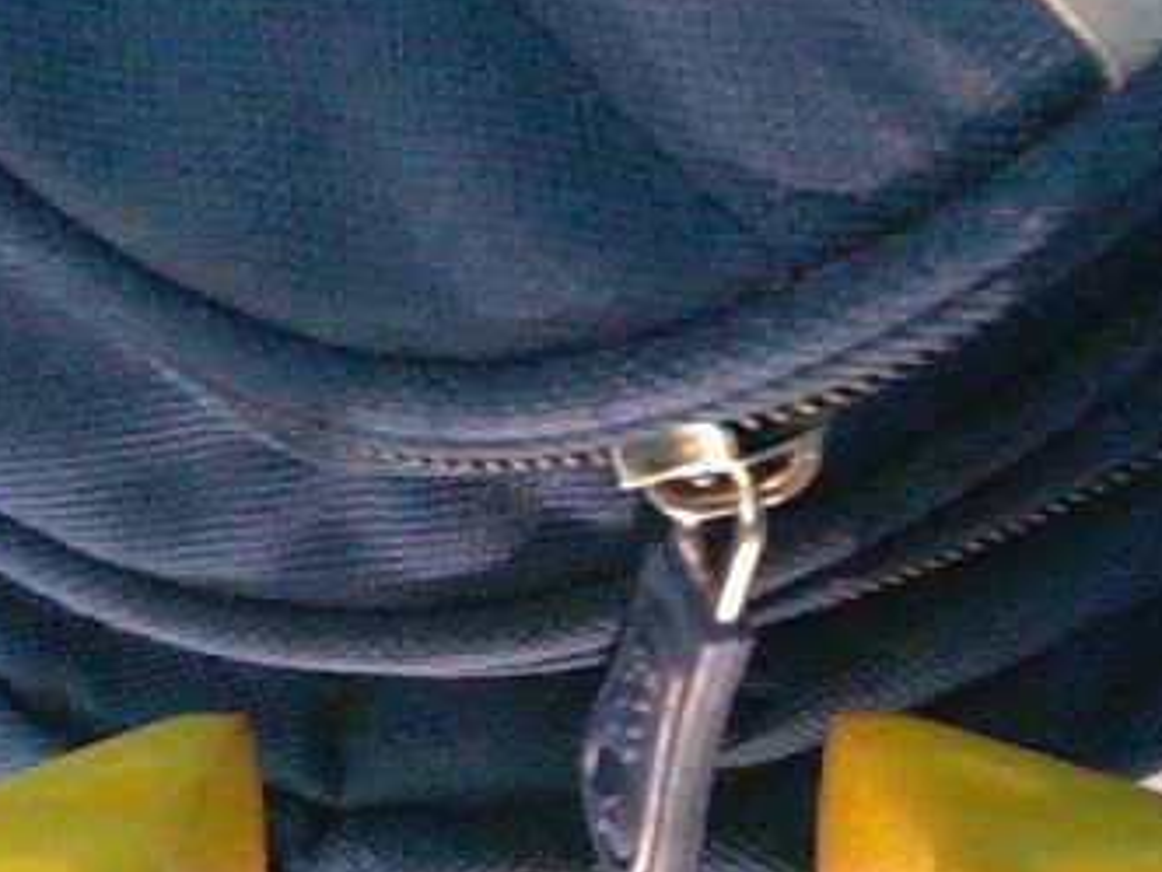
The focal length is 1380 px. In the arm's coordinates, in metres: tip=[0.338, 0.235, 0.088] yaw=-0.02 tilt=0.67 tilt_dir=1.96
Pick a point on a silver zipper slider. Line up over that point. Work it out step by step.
Silver zipper slider: at (680, 656)
Spot straight below the gripper: (575, 760)
Offset right in the picture ≈ 0.011 m
Offset up in the picture ≈ 0.009 m
Picture right, in the arm's axes = (cos(yaw), sin(yaw)) = (cos(-0.02), sin(-0.02)) = (1.000, -0.020)
Picture up, in the arm's axes = (-sin(yaw), cos(yaw)) = (0.020, 1.000)
Move = offset right * picture right + offset up * picture up = 0.011 * (1.000, -0.020) + 0.009 * (0.020, 1.000) = (0.011, 0.009) m
New position = tip + move = (0.338, 0.235) + (0.011, 0.009) = (0.349, 0.244) m
Length of the move = sqrt(0.011^2 + 0.009^2) = 0.014 m
Lined up before moving (within 0.02 m)? 0.014 < 0.02, so yes
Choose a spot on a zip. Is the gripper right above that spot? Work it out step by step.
Zip: at (705, 474)
Spot straight below the gripper: (575, 760)
Offset right in the picture ≈ 0.015 m
Offset up in the picture ≈ 0.021 m
Picture right, in the arm's axes = (cos(yaw), sin(yaw)) = (cos(-0.02), sin(-0.02)) = (1.000, -0.020)
Picture up, in the arm's axes = (-sin(yaw), cos(yaw)) = (0.020, 1.000)
Move = offset right * picture right + offset up * picture up = 0.015 * (1.000, -0.020) + 0.021 * (0.020, 1.000) = (0.015, 0.021) m
New position = tip + move = (0.338, 0.235) + (0.015, 0.021) = (0.353, 0.256) m
Length of the move = sqrt(0.015^2 + 0.021^2) = 0.026 m
Lined up (within 0.02 m)? 0.026 >= 0.02, so no
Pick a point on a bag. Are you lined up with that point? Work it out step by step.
Bag: at (215, 33)
Spot straight below the gripper: (575, 760)
Offset right in the picture ≈ -0.013 m
Offset up in the picture ≈ 0.048 m
Picture right, in the arm's axes = (cos(yaw), sin(yaw)) = (cos(-0.02), sin(-0.02)) = (1.000, -0.020)
Picture up, in the arm's axes = (-sin(yaw), cos(yaw)) = (0.020, 1.000)
Move = offset right * picture right + offset up * picture up = -0.013 * (1.000, -0.020) + 0.048 * (0.020, 1.000) = (-0.012, 0.048) m
New position = tip + move = (0.338, 0.235) + (-0.012, 0.048) = (0.326, 0.283) m
Length of the move = sqrt((-0.012)^2 + 0.048^2) = 0.049 m
Lined up (within 0.02 m)? 0.049 >= 0.02, so no
